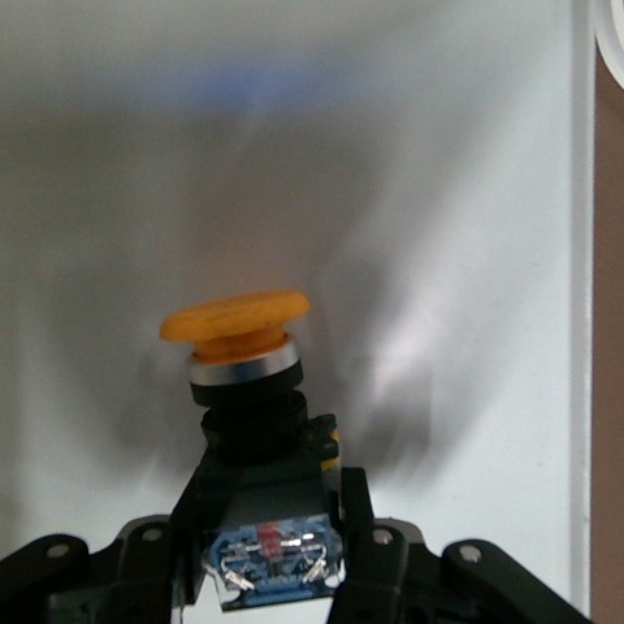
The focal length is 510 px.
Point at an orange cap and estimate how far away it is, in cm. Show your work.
Position in the image: (237, 328)
Edges: (177, 341), (303, 313)
Apparent size = sqrt((303 - 177)**2 + (341 - 313)**2) = 129 px
True size ~ 3.3 cm
Depth = focal length * true size / apparent size = 510 * 3.3 / 129 = 13.0 cm
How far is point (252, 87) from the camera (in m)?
0.144
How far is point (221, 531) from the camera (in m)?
0.123
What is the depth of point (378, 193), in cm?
14.8
